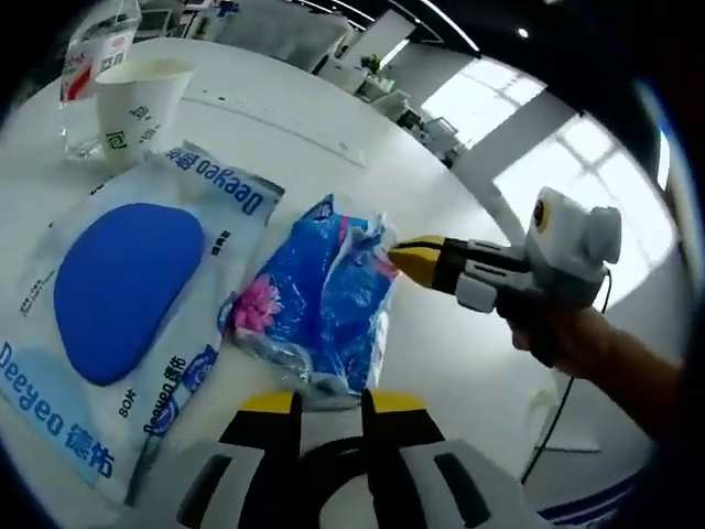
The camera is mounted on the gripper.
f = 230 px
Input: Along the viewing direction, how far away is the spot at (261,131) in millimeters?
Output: It's about 216mm away.
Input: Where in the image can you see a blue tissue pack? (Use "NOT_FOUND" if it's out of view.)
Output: (320,303)
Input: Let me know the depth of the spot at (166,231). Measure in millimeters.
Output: It's about 114mm away.
